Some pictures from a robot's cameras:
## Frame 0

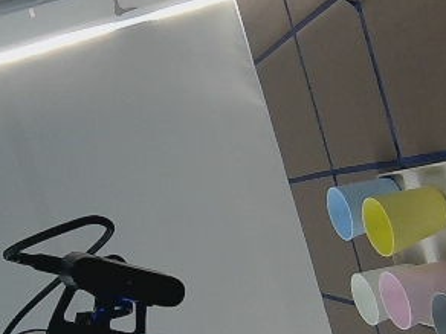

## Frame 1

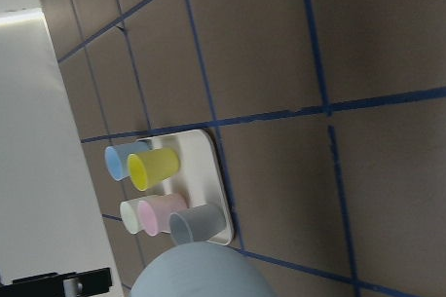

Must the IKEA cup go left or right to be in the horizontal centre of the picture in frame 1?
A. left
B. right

B.

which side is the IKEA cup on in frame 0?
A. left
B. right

B.

